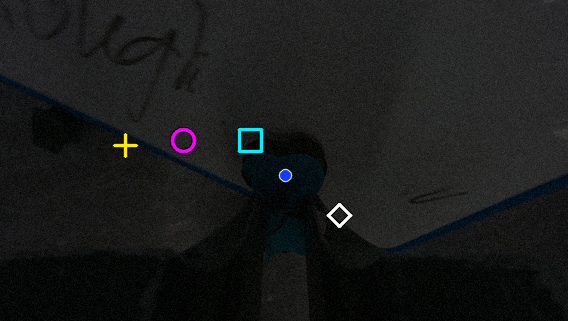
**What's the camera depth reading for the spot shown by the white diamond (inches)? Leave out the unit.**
6.9

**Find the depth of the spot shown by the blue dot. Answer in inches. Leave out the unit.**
4.9

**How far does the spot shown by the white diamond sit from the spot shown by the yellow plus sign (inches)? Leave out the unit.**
5.7

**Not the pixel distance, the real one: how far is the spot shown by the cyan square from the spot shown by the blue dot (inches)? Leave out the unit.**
1.3

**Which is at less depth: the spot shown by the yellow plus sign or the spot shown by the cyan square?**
spot shown by the cyan square

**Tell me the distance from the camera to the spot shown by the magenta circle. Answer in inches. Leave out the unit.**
6.1

